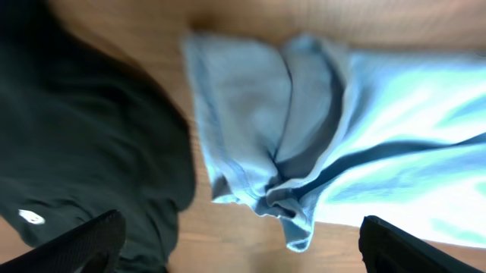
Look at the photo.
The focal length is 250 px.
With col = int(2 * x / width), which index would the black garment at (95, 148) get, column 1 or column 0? column 0
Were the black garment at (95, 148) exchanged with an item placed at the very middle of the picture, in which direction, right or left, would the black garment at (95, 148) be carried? right
